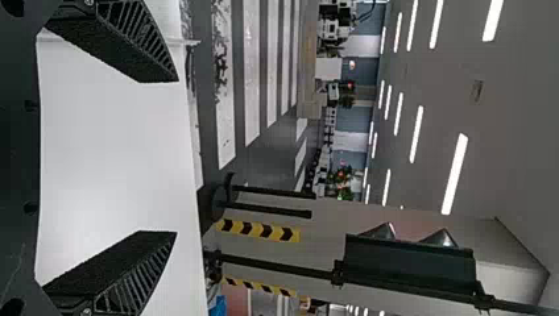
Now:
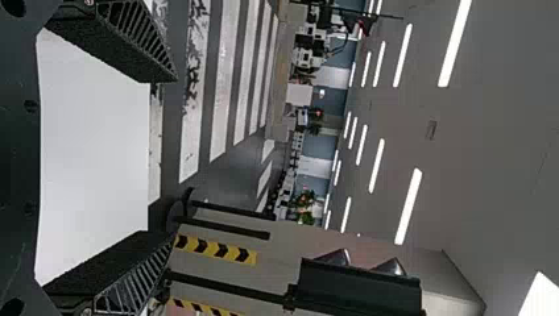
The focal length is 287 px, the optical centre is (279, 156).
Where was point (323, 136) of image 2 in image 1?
[357, 109]
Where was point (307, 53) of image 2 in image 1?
[333, 23]
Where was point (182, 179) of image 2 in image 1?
[222, 165]
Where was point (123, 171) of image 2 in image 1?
[172, 166]
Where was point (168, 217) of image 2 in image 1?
[212, 203]
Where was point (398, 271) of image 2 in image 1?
[448, 243]
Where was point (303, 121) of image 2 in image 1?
[335, 96]
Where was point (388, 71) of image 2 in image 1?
[422, 32]
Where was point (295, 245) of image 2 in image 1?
[338, 222]
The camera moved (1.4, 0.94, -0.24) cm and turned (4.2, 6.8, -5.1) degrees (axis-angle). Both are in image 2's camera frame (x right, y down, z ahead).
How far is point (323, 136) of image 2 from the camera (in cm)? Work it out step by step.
Same point in image 1: (357, 109)
Lens distortion: small
With the camera's turn undone = (357, 109) rotated by (-4.2, -6.8, 5.1) degrees = (324, 137)
Shift in x = 324 - 323 = 1 px, too small to triangulate
Estimated depth ~ 1512.4 cm
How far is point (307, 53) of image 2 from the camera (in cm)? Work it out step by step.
Same point in image 1: (333, 23)
Lens distortion: small
With the camera's turn undone = (333, 23) rotated by (-4.2, -6.8, 5.1) degrees = (307, 53)
Shift in x = 307 - 307 = 0 px, too small to triangulate
Estimated depth ~ 867.9 cm
